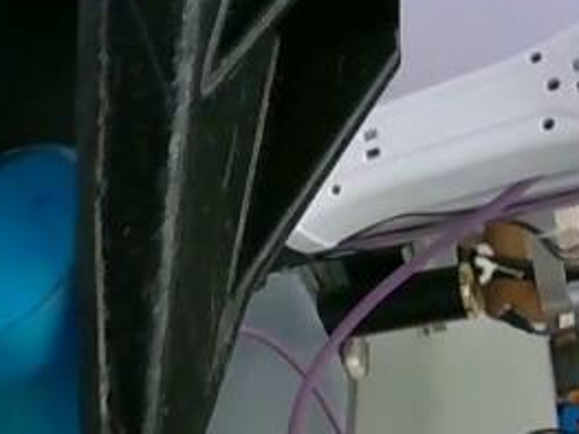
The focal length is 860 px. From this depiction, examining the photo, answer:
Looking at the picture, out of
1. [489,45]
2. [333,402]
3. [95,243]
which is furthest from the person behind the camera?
[333,402]

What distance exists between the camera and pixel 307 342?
3.190 feet

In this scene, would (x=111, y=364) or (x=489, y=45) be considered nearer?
(x=111, y=364)

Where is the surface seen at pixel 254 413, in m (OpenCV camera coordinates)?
(-0.033, 0.182, 0.784)

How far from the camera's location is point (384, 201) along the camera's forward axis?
20.49 inches

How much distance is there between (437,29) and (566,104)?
12.31 inches

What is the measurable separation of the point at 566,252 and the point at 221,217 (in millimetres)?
961

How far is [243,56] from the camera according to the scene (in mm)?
84

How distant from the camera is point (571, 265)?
97.7cm

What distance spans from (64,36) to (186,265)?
0.088ft

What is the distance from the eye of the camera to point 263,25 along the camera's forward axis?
0.086m

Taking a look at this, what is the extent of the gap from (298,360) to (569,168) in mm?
484

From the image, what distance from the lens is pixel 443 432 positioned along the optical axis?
110.86 inches

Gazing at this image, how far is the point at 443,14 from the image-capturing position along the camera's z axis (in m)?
0.772

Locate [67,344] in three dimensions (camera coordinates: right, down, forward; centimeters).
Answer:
(-1.8, 1.0, 6.6)

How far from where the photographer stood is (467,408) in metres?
2.854

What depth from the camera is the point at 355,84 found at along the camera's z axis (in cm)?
11.8

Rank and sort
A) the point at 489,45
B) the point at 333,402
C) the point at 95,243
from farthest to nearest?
1. the point at 333,402
2. the point at 489,45
3. the point at 95,243

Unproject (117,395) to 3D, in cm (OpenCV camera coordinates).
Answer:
(-1.4, 1.4, 6.7)

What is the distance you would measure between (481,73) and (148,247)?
46.2 centimetres

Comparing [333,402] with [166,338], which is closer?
[166,338]

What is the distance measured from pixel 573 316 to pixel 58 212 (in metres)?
0.942
